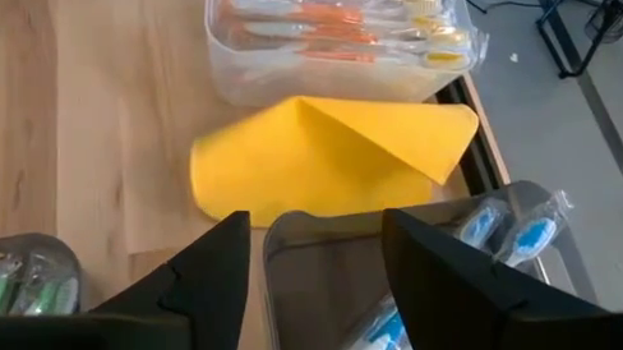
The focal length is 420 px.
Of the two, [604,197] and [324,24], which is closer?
[324,24]

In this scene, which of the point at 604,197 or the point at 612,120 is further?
the point at 612,120

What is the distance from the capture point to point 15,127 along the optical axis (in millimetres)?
282

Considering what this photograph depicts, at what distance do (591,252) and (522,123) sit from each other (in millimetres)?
497

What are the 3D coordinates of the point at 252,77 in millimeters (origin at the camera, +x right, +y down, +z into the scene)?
(-46, -76, 316)

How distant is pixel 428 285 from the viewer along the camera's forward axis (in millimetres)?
82

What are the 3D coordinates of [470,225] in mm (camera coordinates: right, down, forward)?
(108, 34, 291)

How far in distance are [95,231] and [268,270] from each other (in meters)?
0.12

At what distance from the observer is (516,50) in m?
1.72

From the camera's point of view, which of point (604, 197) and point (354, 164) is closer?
point (354, 164)

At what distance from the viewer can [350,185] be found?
32.9 cm

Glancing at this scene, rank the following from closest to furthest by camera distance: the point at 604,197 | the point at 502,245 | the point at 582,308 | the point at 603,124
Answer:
the point at 582,308, the point at 502,245, the point at 604,197, the point at 603,124

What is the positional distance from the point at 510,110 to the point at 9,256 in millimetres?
1689

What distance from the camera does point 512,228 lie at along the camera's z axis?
281 millimetres

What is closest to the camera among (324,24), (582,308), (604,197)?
(582,308)

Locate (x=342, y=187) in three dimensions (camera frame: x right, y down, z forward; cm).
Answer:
(2.4, 0.9, 32.7)

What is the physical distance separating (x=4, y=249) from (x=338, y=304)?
0.681ft

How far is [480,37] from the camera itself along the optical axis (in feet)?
0.94

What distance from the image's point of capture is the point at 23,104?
288mm

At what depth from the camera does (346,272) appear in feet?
1.01

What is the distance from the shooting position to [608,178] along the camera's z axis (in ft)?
5.28

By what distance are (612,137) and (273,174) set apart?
72.47 inches

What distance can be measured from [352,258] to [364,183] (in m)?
0.06
